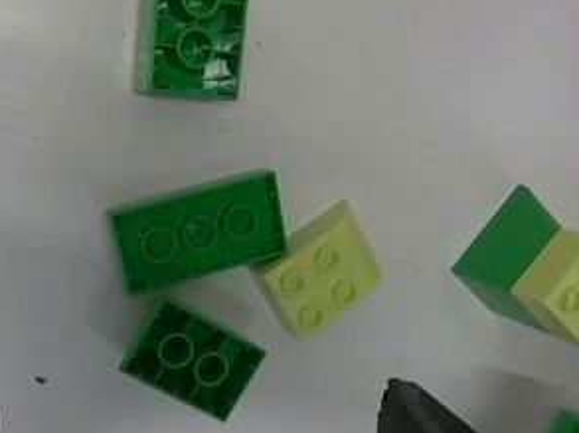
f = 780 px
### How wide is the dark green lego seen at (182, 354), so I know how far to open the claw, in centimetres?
Approximately 3.1 centimetres.

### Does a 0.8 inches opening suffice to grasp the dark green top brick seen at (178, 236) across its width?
Nope.

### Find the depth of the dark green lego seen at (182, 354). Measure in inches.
Approximately 11.2 inches.

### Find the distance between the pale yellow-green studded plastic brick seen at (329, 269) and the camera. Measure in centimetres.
Approximately 28.9 centimetres.

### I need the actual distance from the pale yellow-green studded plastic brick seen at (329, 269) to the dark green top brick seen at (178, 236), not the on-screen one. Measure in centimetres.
Approximately 5.8 centimetres.

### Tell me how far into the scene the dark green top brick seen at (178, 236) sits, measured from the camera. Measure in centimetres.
Approximately 28.2 centimetres.

